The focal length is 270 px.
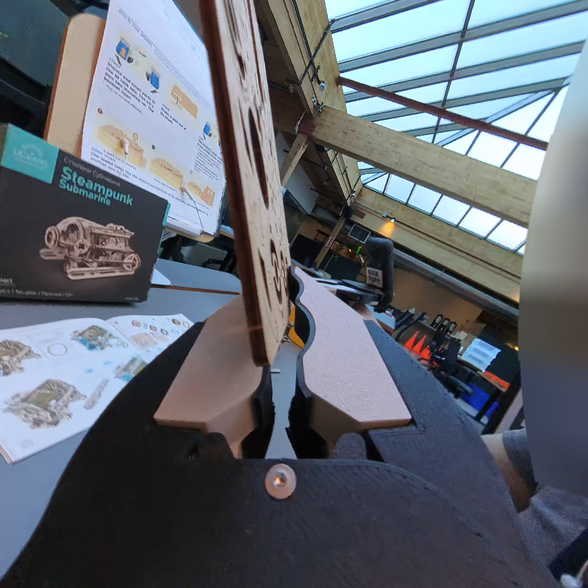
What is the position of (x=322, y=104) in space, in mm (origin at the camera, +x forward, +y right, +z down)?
(4803, 496, -3377)

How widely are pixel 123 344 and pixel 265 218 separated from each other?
0.326 meters

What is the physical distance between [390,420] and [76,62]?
1.696 feet

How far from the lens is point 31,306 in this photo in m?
0.305

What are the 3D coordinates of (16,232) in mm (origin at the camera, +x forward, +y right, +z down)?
(274, -292, -65)

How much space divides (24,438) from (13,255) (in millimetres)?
201

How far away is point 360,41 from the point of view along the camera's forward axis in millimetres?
4392

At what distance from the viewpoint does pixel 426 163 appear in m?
4.266

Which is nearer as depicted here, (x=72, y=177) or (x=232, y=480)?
(x=232, y=480)

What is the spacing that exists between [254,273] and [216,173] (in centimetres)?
61.3

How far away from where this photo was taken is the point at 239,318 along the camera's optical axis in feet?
0.317

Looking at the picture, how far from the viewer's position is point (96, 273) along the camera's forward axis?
0.356m

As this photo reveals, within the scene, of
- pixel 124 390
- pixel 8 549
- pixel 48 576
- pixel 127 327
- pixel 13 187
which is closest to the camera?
pixel 48 576

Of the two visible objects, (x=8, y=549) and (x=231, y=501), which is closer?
(x=231, y=501)

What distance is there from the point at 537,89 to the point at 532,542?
22.600ft

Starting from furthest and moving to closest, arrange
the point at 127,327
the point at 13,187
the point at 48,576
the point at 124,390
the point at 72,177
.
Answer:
the point at 127,327 > the point at 72,177 > the point at 13,187 > the point at 124,390 > the point at 48,576

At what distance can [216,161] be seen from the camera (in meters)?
0.581

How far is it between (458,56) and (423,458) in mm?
6482

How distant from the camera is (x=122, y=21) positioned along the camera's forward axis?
1.208ft

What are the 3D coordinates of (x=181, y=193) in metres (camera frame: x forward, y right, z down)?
(0.515, -0.220, -0.195)

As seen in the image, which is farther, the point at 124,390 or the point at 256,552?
the point at 124,390

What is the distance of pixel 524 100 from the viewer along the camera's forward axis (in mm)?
4859

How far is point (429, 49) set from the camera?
4.358 meters
